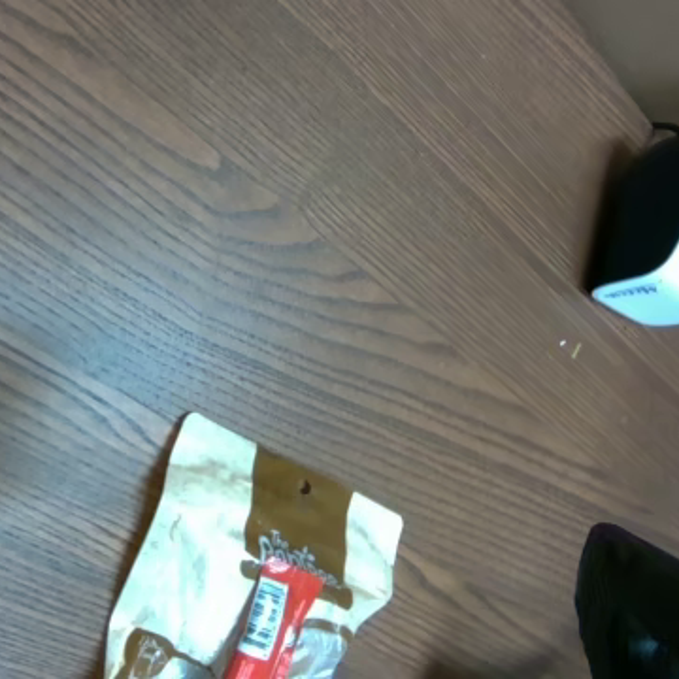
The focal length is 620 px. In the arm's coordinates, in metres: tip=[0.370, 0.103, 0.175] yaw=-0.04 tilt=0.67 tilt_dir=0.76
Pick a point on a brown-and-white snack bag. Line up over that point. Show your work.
Brown-and-white snack bag: at (249, 510)
Spot straight below the gripper: (35, 419)
Offset right in the picture ≈ 0.095 m
Offset up in the picture ≈ -0.045 m
Picture right, in the arm's axes = (cos(yaw), sin(yaw)) = (cos(-0.04), sin(-0.04)) = (0.999, -0.040)
Picture up, in the arm's axes = (-sin(yaw), cos(yaw)) = (0.040, 0.999)
Move = offset right * picture right + offset up * picture up = 0.095 * (0.999, -0.040) + (-0.045) * (0.040, 0.999) = (0.093, -0.049) m
Goal = tip + move = (0.370, 0.103) + (0.093, -0.049) = (0.463, 0.054) m
Distance to move = sqrt(0.093^2 + (-0.049)^2) = 0.105 m
Already lined up (within 0.02 m)? 0.105 >= 0.02, so no
